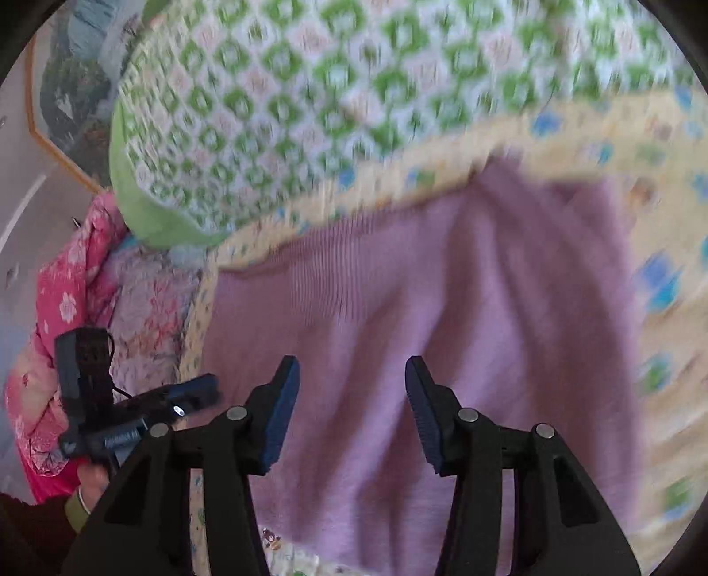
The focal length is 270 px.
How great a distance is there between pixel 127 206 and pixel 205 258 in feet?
0.83

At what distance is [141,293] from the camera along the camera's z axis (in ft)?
1.72

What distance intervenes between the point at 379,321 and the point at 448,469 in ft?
0.45

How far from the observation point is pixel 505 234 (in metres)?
0.15

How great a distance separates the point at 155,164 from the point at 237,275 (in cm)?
26.4

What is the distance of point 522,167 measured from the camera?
0.555 feet

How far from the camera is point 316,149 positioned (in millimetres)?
298

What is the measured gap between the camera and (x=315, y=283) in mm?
241

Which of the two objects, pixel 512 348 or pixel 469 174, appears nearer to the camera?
pixel 512 348

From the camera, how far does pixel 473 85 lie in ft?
0.60

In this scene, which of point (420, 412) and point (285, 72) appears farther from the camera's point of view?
point (285, 72)

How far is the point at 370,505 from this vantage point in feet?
0.49

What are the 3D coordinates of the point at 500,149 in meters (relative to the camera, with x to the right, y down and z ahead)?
(0.130, -0.124, 0.186)

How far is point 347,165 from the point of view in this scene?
1.013 feet

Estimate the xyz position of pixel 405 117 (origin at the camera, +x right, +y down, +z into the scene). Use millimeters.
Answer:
(58, -182, 237)

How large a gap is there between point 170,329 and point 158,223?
9.91 inches

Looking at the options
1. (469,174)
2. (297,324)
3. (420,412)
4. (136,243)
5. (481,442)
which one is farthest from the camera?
(136,243)
